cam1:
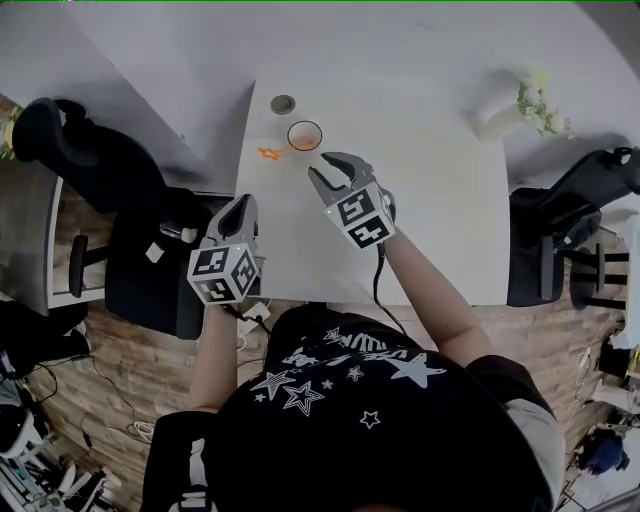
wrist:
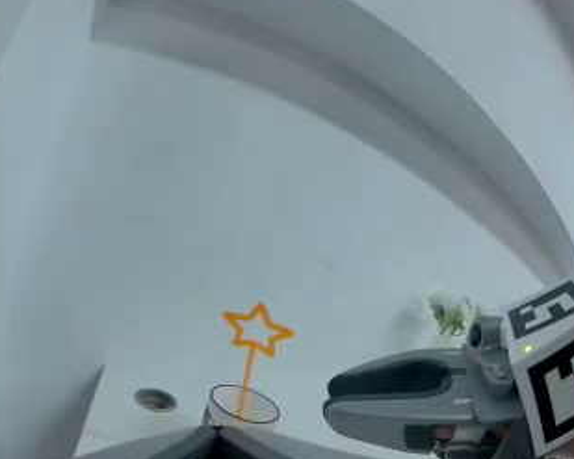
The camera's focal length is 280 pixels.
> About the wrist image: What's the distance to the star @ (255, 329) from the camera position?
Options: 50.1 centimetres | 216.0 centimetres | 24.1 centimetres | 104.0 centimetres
50.1 centimetres
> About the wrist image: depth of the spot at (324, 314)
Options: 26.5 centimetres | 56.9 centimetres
56.9 centimetres
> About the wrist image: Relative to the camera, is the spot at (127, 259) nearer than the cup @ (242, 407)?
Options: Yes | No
No
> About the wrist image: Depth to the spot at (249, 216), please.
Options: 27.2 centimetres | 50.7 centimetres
50.7 centimetres
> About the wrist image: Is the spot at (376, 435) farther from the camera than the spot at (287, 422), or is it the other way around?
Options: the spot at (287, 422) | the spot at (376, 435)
the spot at (287, 422)
